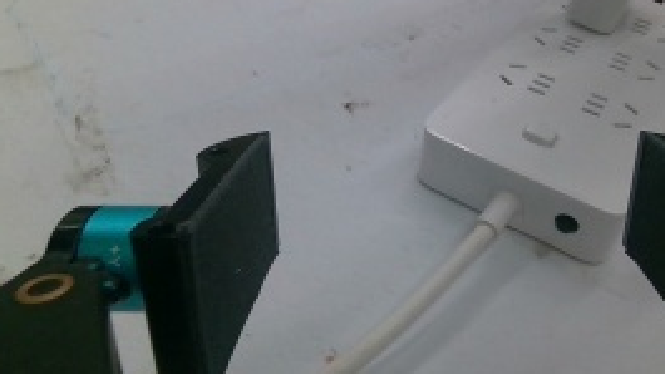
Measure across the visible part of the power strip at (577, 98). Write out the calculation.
True size ≈ 7.9 cm
Endpoints: (485, 61), (650, 129)
Size in the image = √((650 − 485)² + (129 − 61)²) = 178 px
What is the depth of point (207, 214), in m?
0.077
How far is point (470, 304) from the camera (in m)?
0.197
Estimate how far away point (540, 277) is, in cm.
20.8
